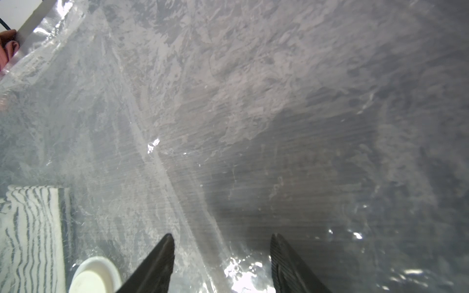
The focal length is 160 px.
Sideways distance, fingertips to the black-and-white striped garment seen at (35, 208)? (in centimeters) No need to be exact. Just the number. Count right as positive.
-27

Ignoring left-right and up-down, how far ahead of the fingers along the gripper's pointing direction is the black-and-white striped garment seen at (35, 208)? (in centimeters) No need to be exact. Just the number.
10

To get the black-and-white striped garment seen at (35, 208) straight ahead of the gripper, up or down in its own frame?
down

